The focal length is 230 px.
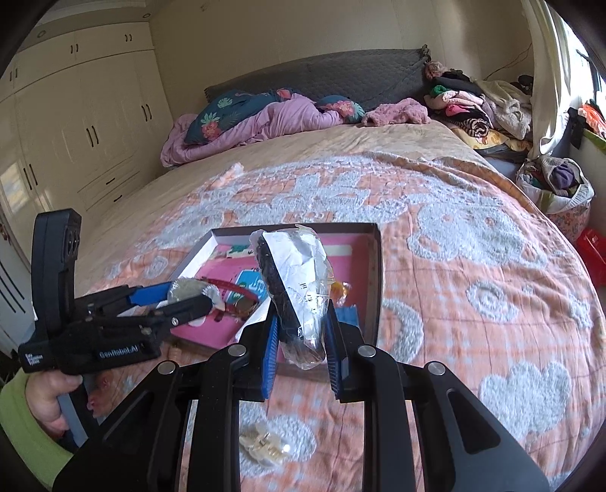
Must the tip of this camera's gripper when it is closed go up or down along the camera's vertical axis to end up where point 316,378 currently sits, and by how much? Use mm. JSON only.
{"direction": "down", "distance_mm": 89}

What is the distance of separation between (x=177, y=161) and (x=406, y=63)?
194.8cm

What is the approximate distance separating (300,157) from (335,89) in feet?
4.077

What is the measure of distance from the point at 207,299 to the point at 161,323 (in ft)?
0.162

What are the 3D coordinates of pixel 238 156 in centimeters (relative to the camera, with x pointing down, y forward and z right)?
(-50.4, 116.9, -34.4)

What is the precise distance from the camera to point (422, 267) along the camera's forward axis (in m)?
0.286

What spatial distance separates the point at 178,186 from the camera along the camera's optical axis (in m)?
0.991

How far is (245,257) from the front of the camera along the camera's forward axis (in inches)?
15.25

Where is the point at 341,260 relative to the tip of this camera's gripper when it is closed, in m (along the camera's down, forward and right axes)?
(-0.020, 0.207, 0.057)

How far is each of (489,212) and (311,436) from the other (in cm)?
46.7

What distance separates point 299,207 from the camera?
0.498 m

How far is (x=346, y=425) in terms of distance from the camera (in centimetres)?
16.2

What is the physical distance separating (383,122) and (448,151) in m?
0.620

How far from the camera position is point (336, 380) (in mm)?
67

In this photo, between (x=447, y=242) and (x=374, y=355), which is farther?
(x=447, y=242)

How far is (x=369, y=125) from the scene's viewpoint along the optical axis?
1.172 m

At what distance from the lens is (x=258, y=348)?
0.259 feet

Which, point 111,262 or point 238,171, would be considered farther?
point 238,171

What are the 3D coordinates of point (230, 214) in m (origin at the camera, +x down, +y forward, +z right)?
(-0.083, 0.534, -0.169)

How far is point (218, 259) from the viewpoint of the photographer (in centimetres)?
39.8

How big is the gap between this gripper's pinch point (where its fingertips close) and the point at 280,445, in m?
0.134

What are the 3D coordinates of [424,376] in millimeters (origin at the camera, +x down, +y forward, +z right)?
(42, 60, 40)

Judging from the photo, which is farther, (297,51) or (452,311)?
(297,51)

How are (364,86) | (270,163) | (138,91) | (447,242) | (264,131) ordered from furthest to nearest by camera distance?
1. (138,91)
2. (364,86)
3. (264,131)
4. (270,163)
5. (447,242)

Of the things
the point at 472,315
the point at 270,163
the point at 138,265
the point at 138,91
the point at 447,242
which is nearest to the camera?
the point at 472,315

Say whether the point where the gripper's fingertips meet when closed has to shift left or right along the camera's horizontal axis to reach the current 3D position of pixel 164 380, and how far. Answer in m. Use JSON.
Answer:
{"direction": "left", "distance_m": 0.043}

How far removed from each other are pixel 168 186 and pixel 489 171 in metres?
1.337
